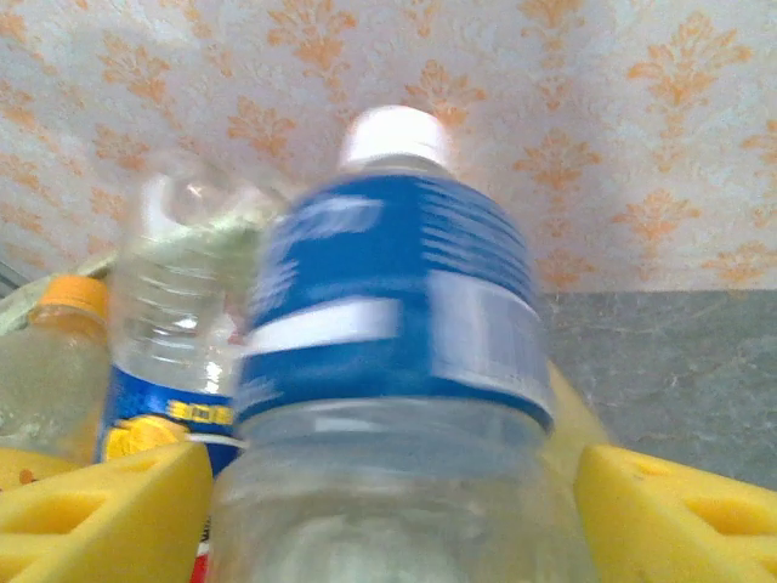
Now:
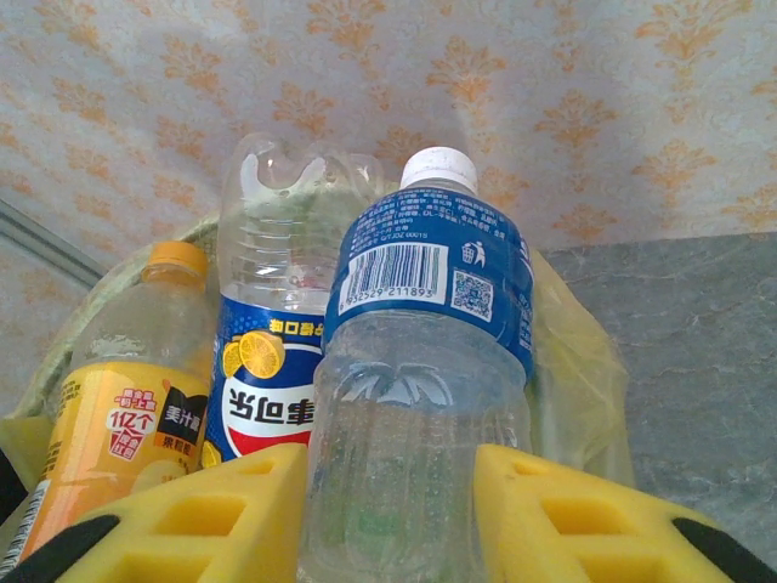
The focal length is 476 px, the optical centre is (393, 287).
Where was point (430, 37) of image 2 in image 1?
[405, 59]
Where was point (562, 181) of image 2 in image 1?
[539, 224]
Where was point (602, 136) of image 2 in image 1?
[585, 180]
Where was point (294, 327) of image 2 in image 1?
[206, 413]
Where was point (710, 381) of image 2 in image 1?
[691, 450]
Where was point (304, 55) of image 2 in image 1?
[263, 68]
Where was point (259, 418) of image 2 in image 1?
hidden
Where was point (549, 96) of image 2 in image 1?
[531, 134]
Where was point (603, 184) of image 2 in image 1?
[583, 230]
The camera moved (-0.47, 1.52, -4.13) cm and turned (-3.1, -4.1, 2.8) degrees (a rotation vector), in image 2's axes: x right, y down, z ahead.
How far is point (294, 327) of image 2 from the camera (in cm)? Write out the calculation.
Match in image 1: (206, 413)
Lens distortion: small
Corrected for the turn = (206, 413) rotated by (3.1, 4.1, -2.8) degrees = (252, 391)
Shift in y = 391 − 327 = 64 px
Pixels from centre = 391 − 287 = 104 px
Depth = (focal length × move down − pixels from centre × move ahead) ÷ shift = (476 × 1.52 − 104 × (-4.13)) ÷ 64 = (723.52 − (-429.52)) ÷ 64 = 1153.04 ÷ 64 = 18.0 cm
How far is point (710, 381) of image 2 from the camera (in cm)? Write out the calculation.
Match in image 1: (691, 450)
Lens distortion: small
Corrected for the turn = (691, 450) rotated by (3.1, 4.1, -2.8) degrees = (743, 413)
Shift in x = 743 − 710 = 33 px
Pixels from centre = 743 − 393 = 350 px
Depth = (focal length × move right − pixels from centre × move ahead) ÷ shift = (476 × (-0.47) − 350 × (-4.13)) ÷ 33 = (-223.72 − (-1445.5)) ÷ 33 = 1221.78 ÷ 33 = 37.0 cm
